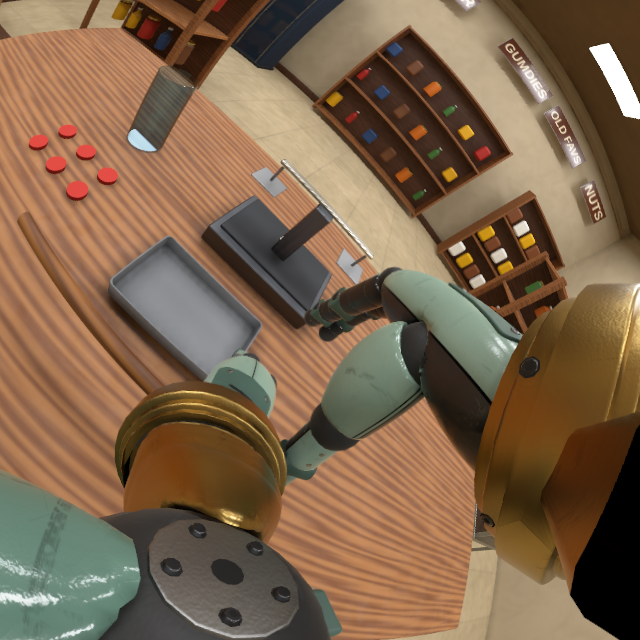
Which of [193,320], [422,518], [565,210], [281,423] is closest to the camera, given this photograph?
[193,320]

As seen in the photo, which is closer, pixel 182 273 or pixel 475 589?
pixel 182 273

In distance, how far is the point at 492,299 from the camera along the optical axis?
8.465 feet

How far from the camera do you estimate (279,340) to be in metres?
0.542

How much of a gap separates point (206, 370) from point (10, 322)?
0.294 m

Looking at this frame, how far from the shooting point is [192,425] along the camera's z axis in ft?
0.243

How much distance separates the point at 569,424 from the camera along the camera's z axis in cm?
2.8

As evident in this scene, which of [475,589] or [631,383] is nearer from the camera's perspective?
[631,383]

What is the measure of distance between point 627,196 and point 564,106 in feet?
7.000

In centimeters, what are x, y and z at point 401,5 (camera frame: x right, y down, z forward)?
(137.2, -529.3, 281.0)

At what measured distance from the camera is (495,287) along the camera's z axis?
2492mm

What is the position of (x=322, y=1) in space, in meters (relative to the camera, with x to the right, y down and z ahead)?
(0.036, -4.645, 2.515)

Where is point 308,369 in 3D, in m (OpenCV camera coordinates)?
(-0.022, 0.095, 0.563)

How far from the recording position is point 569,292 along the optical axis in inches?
175.69

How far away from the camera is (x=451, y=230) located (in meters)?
5.345

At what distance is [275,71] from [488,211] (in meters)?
4.761

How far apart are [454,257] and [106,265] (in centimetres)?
587.9

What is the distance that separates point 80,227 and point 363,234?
292.7cm

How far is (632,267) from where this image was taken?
3.334 metres

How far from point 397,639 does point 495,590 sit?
2324 millimetres

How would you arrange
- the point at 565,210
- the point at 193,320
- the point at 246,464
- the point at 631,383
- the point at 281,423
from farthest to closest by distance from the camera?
1. the point at 565,210
2. the point at 281,423
3. the point at 193,320
4. the point at 246,464
5. the point at 631,383

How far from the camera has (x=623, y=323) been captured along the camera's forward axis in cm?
2.7
